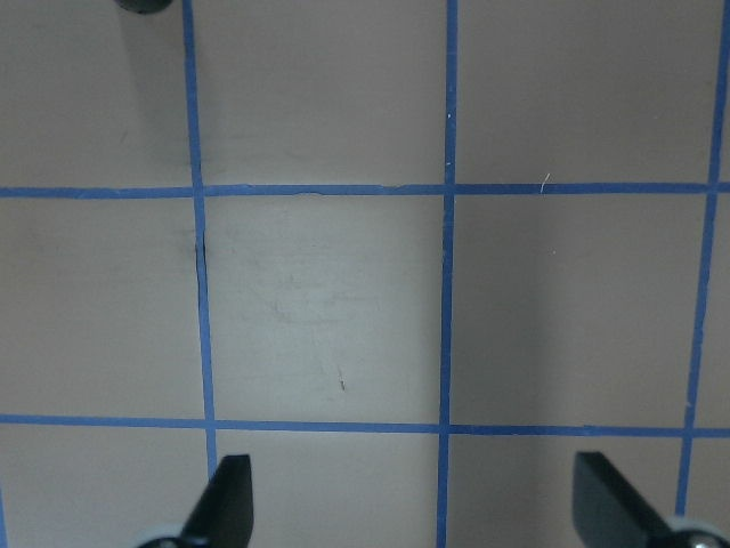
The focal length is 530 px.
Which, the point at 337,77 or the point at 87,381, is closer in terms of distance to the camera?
the point at 337,77

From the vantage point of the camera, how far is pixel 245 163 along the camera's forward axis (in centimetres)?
50.1

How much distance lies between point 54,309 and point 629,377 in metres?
0.577

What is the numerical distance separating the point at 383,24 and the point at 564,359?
1.171 feet

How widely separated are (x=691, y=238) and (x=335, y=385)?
0.367m

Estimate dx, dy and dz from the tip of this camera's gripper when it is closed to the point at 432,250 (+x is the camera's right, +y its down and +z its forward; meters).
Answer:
(0.048, -0.080, 0.344)

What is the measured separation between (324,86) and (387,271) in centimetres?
18.2

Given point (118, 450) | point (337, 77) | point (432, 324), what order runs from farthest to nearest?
1. point (118, 450)
2. point (432, 324)
3. point (337, 77)

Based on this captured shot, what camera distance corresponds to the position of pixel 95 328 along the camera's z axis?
53.5 centimetres

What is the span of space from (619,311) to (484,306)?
0.129m

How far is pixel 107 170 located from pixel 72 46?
0.386 feet

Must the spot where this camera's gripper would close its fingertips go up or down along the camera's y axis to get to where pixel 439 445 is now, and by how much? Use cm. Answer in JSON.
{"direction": "down", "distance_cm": 11.7}

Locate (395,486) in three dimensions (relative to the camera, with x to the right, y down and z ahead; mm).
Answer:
(26, 221, 546)

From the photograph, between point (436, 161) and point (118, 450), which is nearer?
point (436, 161)

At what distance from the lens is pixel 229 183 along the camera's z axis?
505 millimetres

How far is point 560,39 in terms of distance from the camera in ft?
1.538

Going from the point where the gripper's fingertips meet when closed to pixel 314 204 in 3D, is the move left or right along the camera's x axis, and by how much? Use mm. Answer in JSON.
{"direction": "left", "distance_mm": 65}

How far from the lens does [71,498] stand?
1.862 feet

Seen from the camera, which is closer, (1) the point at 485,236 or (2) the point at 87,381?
(1) the point at 485,236

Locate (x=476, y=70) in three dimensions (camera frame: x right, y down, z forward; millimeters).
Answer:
(96, -183, 476)

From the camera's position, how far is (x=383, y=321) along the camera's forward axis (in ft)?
1.701

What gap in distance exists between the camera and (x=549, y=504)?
540 millimetres

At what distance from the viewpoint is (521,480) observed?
0.537m

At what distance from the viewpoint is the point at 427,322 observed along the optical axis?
51.6cm

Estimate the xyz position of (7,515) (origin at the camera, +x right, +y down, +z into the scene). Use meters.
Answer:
(-0.399, 0.266, 0.575)

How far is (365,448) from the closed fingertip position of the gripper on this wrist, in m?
0.399

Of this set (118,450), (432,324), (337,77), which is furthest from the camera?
(118,450)
